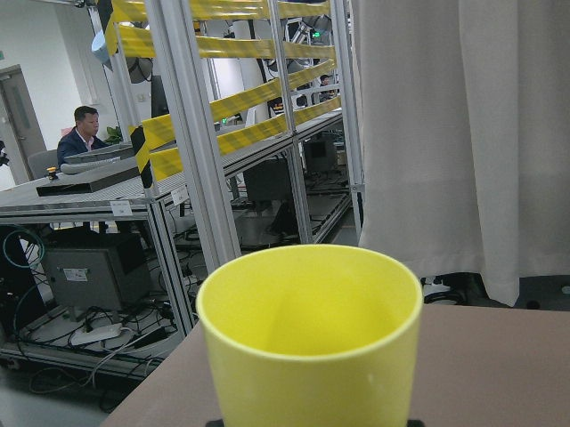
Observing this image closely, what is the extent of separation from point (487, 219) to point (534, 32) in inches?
14.87

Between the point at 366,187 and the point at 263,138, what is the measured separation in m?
1.14

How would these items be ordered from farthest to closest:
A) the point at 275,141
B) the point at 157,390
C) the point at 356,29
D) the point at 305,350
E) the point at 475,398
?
the point at 275,141, the point at 356,29, the point at 157,390, the point at 475,398, the point at 305,350

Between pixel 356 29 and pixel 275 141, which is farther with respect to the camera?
pixel 275 141

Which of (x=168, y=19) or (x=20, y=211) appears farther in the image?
(x=20, y=211)

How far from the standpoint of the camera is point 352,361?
0.10 m

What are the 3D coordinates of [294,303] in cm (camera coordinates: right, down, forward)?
(0.4, 3.6, 16.6)

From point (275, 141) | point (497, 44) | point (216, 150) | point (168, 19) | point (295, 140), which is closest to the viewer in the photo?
point (168, 19)

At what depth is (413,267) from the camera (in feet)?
3.35

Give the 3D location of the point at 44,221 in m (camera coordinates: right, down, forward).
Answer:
(-0.880, 0.022, 1.512)

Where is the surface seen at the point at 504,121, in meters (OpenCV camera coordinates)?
(0.417, -0.178, 0.784)

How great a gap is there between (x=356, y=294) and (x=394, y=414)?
0.161 feet

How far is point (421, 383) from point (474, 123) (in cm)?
63.1

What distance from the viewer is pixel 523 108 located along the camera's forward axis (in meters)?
0.85

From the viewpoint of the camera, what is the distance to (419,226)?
988 millimetres

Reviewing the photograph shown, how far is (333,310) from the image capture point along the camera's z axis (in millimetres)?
162

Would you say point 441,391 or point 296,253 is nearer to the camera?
point 296,253

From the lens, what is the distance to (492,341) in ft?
1.13

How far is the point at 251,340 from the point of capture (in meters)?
0.16

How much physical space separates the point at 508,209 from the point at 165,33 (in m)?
0.73

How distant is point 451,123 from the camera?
90.8 cm

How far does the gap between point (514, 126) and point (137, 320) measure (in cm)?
182.5

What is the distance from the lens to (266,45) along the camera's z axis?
2.12 m
